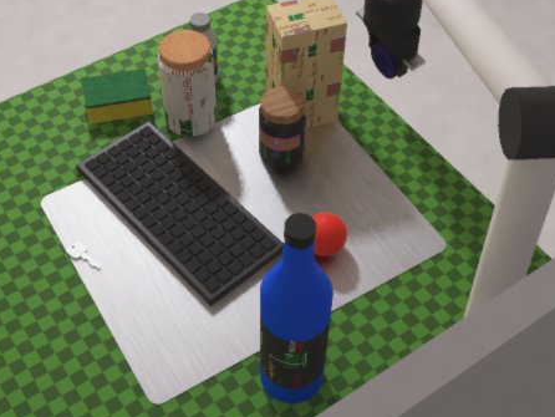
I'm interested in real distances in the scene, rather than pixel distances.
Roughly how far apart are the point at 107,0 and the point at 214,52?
144.5cm

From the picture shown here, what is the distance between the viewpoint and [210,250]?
1122 mm

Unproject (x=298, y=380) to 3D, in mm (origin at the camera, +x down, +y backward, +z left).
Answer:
(192, -967, -23)

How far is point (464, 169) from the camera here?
2.218 meters

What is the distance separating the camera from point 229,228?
1144 millimetres

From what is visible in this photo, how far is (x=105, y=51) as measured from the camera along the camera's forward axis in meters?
2.471

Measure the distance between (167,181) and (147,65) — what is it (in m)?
0.259

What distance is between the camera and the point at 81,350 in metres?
1.053

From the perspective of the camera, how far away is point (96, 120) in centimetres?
127.4

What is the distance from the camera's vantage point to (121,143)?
1.233 metres

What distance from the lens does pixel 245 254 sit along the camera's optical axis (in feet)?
3.672

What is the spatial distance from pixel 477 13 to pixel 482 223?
0.478 meters

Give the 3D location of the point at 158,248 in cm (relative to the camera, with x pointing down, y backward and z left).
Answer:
(5.2, -112.8, 15.6)

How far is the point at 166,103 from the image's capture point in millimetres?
1226

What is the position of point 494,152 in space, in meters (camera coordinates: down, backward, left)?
(-0.147, -2.256, -0.571)

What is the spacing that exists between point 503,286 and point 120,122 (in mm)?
727
